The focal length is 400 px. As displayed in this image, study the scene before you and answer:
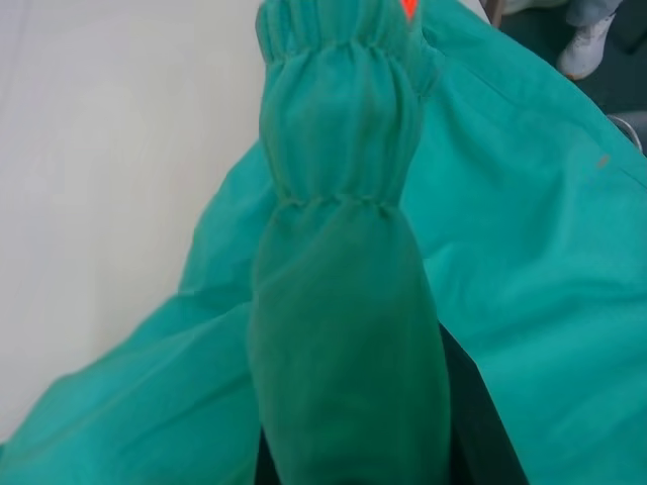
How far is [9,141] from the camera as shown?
0.868ft

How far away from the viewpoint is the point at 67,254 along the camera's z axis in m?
0.220

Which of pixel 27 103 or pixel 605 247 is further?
pixel 27 103

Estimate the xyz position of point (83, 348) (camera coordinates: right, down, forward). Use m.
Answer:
(-0.120, 0.051, 0.196)

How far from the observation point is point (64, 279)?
0.214 metres

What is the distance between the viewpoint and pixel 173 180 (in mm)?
230

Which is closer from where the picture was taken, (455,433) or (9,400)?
(455,433)

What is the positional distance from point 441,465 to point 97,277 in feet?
0.676

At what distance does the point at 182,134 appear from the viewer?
24.4cm

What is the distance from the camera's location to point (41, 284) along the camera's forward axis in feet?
0.705

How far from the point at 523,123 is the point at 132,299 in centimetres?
20.2

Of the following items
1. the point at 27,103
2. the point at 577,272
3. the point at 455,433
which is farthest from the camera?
the point at 27,103

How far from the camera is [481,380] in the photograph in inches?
2.73

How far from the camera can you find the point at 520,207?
0.154 meters

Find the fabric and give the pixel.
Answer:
[344, 303]

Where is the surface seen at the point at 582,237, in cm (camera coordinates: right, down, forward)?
(9.6, -0.3, 14.7)

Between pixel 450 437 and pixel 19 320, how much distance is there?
233mm

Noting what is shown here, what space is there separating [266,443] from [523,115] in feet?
0.539
